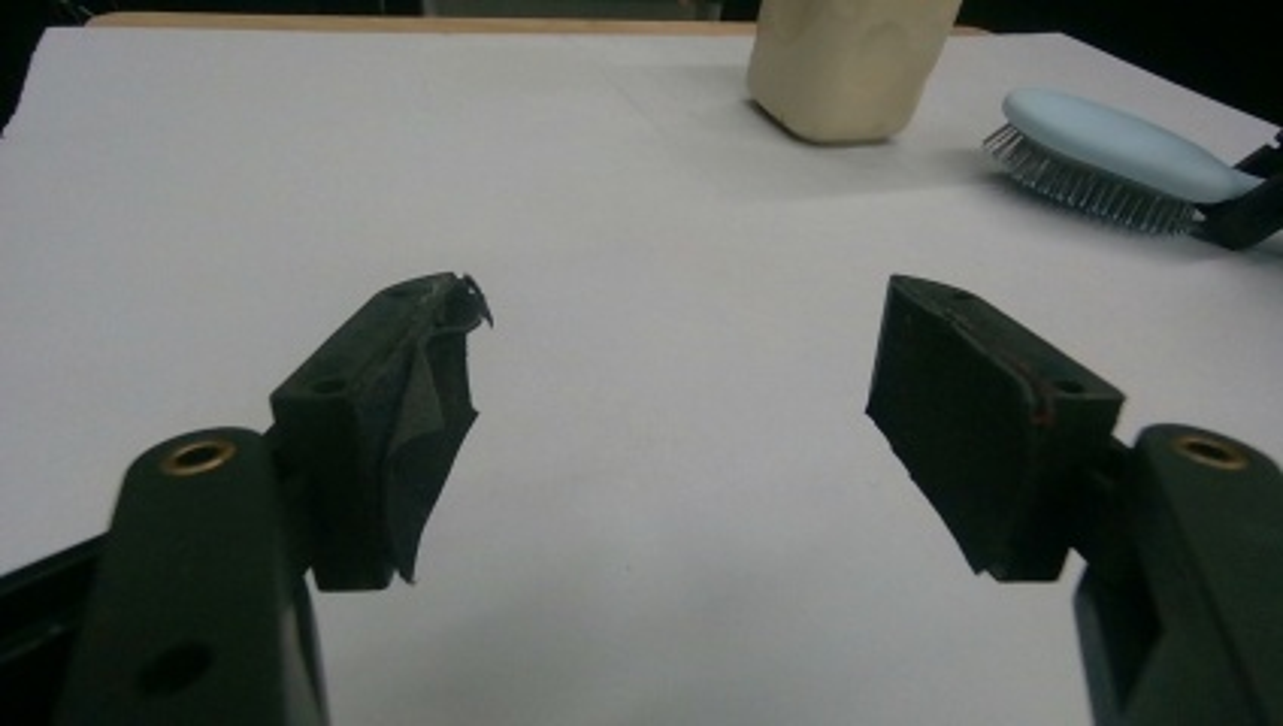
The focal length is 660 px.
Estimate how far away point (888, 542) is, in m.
0.171
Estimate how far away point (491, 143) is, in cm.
30.9
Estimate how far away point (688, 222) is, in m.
0.280
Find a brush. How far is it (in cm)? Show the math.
Location: (1087, 155)
Edge pixels: (1121, 226), (1149, 121)
Apparent span = sqrt((1149 - 1121)**2 + (226 - 121)**2) = 109 px
Actual span ~ 5.5 cm
Depth = focal length * actual span / apparent span = 660 * 5.5 / 109 = 33.3 cm
